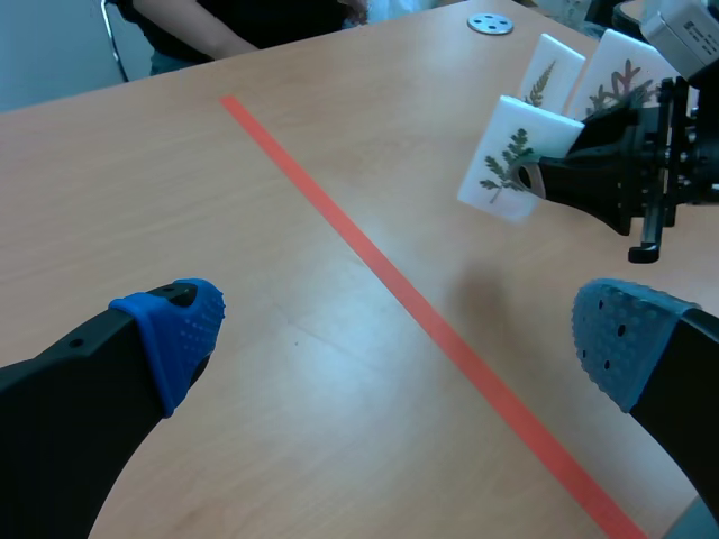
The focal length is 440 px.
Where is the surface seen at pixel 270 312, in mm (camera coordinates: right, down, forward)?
(-75, 27, 354)

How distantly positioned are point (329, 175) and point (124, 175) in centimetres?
20.8

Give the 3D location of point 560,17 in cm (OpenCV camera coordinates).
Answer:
(91.7, -122.3, 204.1)

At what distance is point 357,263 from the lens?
0.39 metres

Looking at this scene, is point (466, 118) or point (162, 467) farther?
point (466, 118)

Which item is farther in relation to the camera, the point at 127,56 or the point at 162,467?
the point at 127,56

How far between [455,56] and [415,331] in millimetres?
488

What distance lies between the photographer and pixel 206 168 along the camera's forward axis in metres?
0.46

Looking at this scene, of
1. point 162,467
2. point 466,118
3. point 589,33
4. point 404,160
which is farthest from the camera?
point 589,33

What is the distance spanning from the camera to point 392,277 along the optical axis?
0.38 meters

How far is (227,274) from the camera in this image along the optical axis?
37.5 cm

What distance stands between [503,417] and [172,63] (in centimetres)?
86.0

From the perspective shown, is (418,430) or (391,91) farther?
(391,91)

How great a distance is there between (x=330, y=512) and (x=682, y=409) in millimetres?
233

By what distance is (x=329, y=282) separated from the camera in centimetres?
37.6

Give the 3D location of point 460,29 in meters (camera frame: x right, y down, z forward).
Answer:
(0.156, -0.405, 0.712)

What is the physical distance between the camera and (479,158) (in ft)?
1.04

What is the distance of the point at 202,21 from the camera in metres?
0.74

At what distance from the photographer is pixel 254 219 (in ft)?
1.37

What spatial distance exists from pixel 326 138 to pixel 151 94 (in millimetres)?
231

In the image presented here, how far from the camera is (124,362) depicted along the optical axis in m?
0.08

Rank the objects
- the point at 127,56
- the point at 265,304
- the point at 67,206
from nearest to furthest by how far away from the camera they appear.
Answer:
1. the point at 265,304
2. the point at 67,206
3. the point at 127,56

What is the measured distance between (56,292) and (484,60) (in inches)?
24.45
